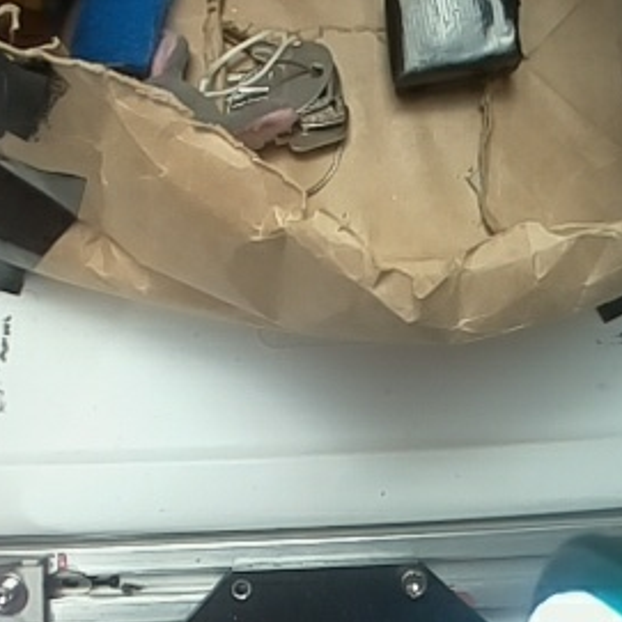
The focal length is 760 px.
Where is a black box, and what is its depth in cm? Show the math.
Location: (453, 21)
Edge pixels: (387, 33), (518, 7)
Apparent size = √((518 - 387)² + (33 - 7)²) = 134 px
Physical size ≈ 4.7 cm
Depth = focal length · physical size / apparent size = 760 · 4.7 / 134 = 26.7 cm
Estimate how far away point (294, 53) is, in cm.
28.7
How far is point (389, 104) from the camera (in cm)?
29.1
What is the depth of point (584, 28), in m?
0.288
